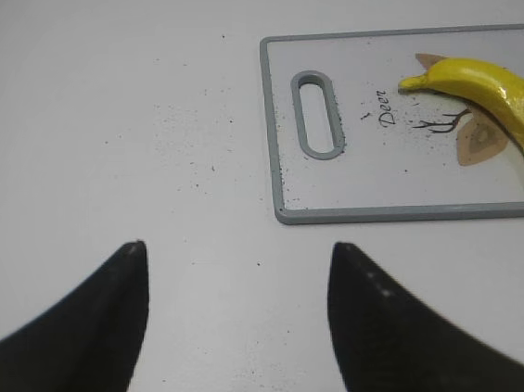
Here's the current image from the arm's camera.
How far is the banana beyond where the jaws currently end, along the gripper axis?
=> approx. 30.3 cm
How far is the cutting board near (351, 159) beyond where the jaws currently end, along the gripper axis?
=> approx. 27.2 cm
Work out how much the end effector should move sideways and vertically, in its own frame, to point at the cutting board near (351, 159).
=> 10.3 cm right and 7.0 cm down
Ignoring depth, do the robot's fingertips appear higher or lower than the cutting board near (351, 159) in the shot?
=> lower
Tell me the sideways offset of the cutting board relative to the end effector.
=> 10.3 cm right
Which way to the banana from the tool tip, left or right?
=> right
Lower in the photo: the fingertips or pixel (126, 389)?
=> pixel (126, 389)
